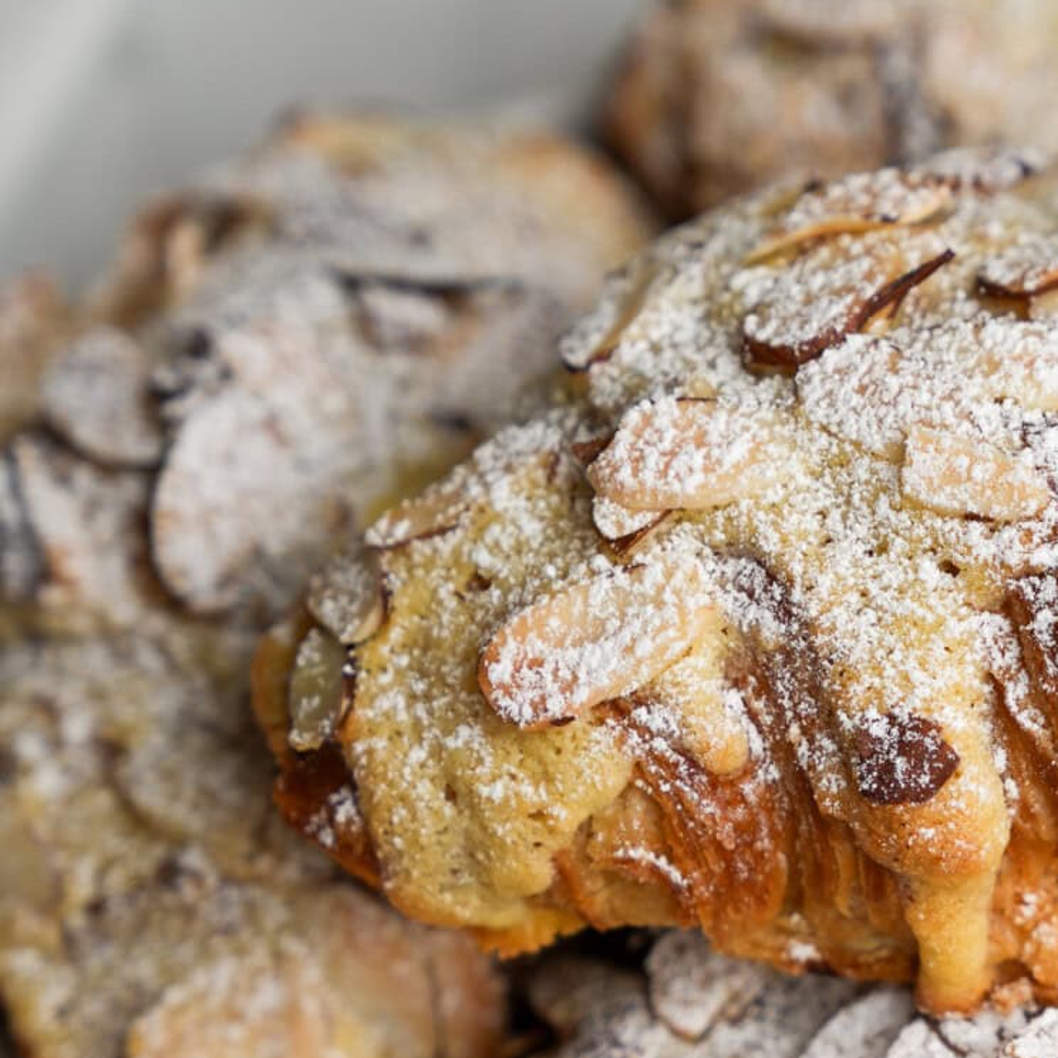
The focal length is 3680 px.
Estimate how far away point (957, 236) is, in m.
0.347
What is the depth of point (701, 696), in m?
0.327
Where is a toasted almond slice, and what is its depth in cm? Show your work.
Pixel: (597, 640)
Edge pixels: (487, 694), (710, 586)
Size in the image = √((710 − 487)² + (694 − 586)²) = 248 px
True size ≈ 2.2 cm
Distance = focal length × true size / size in the image = 3680 × 2.2 / 248 = 32.6 cm
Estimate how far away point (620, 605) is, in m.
0.329
